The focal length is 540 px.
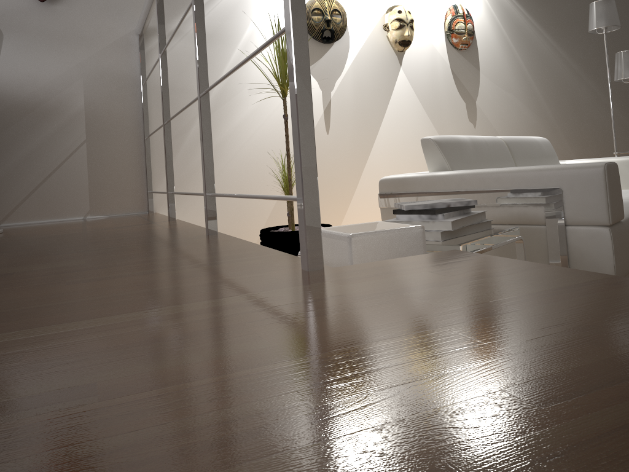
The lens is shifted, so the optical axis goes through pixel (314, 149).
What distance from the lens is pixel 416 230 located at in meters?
1.18

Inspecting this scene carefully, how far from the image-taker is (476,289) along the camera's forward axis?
2.21ft

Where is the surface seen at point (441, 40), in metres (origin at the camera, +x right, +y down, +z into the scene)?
(0.91, -0.78, 3.86)

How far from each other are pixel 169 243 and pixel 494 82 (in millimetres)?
3219

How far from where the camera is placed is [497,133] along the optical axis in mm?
4002

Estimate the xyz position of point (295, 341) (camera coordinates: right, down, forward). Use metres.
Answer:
(-0.02, 0.18, 0.51)

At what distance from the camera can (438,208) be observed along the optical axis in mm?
1572

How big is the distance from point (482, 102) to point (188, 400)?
3.85 meters

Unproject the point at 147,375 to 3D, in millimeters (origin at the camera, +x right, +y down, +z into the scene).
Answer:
(-140, 189, 451)

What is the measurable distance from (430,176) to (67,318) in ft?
5.48

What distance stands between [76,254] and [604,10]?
3.71 metres

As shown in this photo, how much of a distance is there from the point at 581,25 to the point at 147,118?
11.6ft

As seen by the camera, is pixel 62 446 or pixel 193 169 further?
pixel 193 169

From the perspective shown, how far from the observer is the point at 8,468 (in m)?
0.31

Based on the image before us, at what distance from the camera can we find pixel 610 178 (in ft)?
5.71

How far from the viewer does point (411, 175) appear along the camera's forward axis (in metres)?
2.21

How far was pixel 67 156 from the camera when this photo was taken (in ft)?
9.30

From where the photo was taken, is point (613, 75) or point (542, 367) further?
point (613, 75)

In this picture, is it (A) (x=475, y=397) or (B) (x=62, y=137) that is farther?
(B) (x=62, y=137)

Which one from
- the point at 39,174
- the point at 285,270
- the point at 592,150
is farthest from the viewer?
the point at 592,150

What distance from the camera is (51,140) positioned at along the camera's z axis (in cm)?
281

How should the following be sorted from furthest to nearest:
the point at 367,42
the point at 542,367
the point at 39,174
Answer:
the point at 367,42 > the point at 39,174 > the point at 542,367

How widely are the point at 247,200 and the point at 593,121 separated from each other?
2993mm
